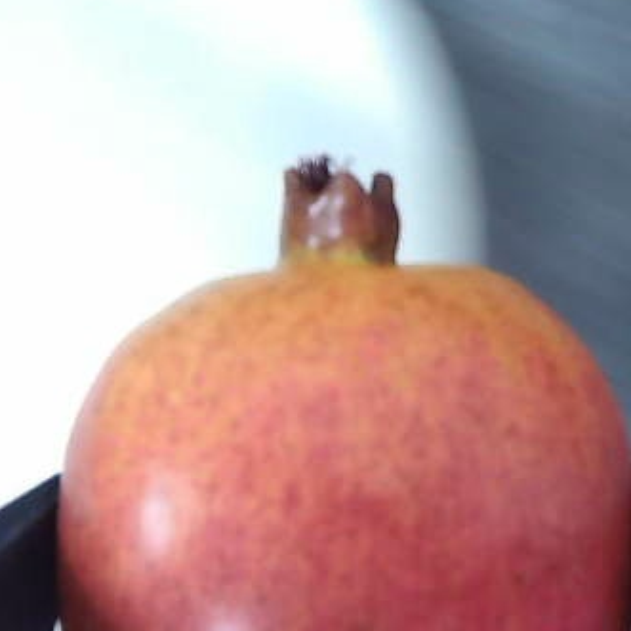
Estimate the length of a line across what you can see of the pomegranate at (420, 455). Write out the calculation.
True size ≈ 6.9 cm
Edge pixels: (67, 455), (630, 455)
Size in the image = 630 - 67 = 563 px
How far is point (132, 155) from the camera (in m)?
0.216
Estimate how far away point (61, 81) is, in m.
0.219
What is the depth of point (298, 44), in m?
0.204
